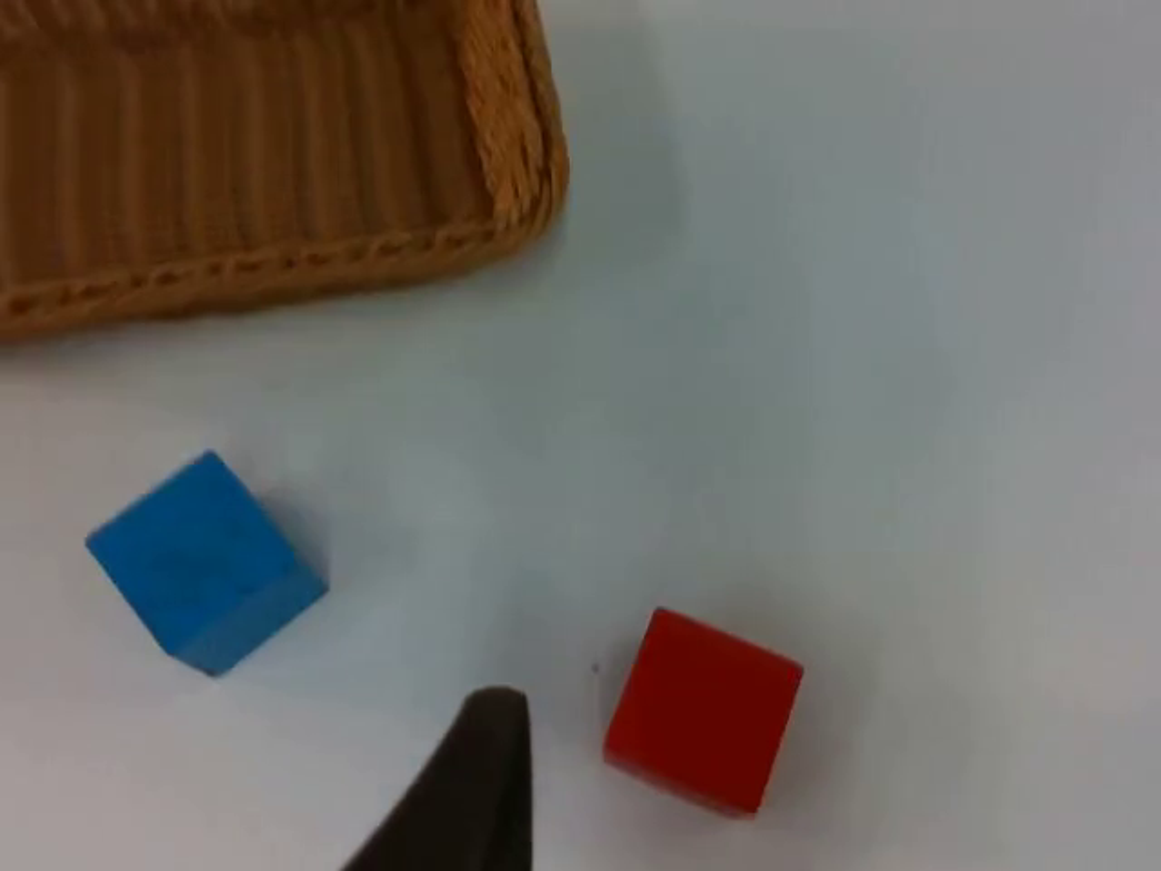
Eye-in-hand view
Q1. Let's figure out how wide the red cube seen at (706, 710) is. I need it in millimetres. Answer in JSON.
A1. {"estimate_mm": 48}

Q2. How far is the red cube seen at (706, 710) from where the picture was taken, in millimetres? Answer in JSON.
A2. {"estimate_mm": 323}

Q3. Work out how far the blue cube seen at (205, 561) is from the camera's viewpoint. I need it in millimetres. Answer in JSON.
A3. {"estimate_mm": 348}

